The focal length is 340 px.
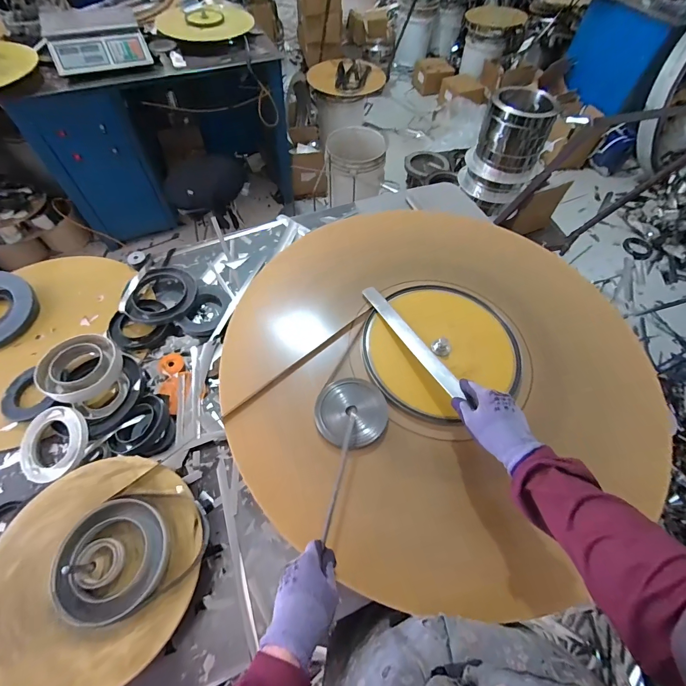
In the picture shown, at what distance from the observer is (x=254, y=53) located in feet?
4.928

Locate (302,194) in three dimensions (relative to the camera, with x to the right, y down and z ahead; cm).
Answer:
(-25.0, -91.2, 211.0)

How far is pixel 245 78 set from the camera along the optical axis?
1524 millimetres

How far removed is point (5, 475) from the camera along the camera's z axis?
1.938 feet

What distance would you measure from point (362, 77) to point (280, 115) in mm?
831

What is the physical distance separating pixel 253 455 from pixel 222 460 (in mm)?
90

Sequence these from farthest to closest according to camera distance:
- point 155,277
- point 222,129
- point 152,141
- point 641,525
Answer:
point 222,129
point 152,141
point 155,277
point 641,525

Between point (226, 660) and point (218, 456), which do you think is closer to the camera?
point (226, 660)

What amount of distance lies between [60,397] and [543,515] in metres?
0.791

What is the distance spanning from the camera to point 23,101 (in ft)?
4.280

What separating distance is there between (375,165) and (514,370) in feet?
4.882

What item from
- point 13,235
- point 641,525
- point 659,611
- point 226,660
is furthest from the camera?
point 13,235

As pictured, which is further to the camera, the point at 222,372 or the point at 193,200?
the point at 193,200

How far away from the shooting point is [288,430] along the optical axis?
589 mm

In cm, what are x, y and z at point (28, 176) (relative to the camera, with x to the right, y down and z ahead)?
(-151.2, -80.0, 165.4)

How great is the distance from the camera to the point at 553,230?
5.855 feet

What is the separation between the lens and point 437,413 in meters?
0.605

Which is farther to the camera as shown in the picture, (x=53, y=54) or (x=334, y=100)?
(x=334, y=100)

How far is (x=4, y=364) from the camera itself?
69.8 centimetres

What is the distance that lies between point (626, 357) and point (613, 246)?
1836mm

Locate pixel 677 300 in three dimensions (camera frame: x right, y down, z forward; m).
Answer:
(1.823, -0.230, 1.872)

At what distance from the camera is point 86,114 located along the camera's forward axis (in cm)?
140.3

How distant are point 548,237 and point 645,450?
1475 millimetres
